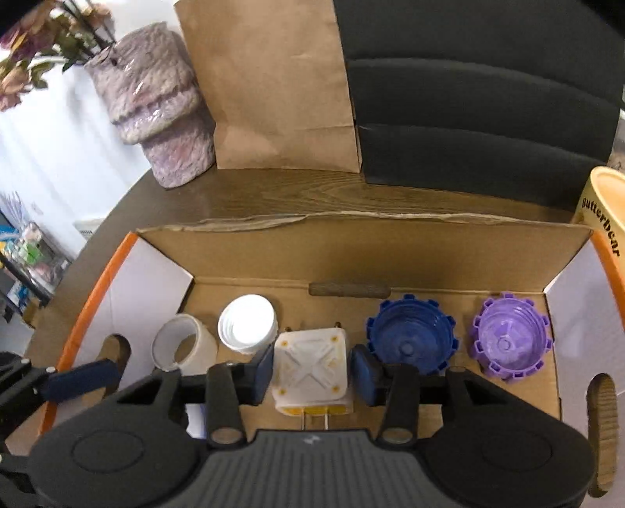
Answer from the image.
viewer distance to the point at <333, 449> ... 52 mm
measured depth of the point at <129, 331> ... 179 mm
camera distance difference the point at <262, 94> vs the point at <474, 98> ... 93 mm
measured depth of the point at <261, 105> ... 276 mm
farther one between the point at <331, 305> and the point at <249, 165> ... the point at <249, 165>
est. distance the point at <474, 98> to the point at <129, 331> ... 320 mm
